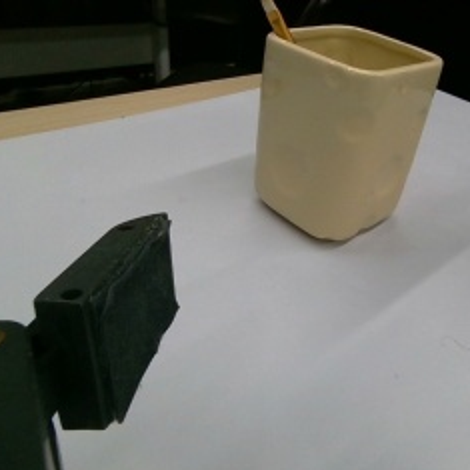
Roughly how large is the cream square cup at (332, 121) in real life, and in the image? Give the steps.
Physical size: about 13.6 cm
Endpoints: (300, 228), (361, 29)
Size in pixels = sqrt((361 - 300)^2 + (228 - 29)^2) = 208 px
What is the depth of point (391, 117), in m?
0.231
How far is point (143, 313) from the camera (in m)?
0.087
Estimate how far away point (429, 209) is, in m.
0.333
